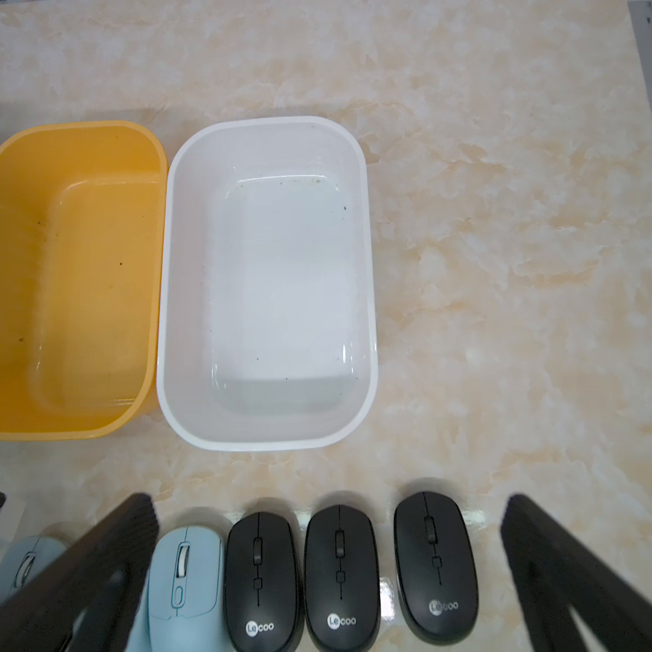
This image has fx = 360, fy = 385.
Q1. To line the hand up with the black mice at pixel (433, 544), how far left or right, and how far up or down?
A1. 7.7 cm right / 17.9 cm down

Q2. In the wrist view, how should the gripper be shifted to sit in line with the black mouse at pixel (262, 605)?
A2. 5.0 cm left / 21.2 cm down

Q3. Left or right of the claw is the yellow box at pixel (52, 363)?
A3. left

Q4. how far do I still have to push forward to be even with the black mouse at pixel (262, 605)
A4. 8.8 cm

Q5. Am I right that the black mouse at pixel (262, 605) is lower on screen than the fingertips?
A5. yes

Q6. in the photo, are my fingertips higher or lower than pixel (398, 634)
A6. higher

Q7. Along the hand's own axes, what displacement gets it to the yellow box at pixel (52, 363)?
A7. 26.1 cm left / 10.3 cm down / 22.1 cm forward

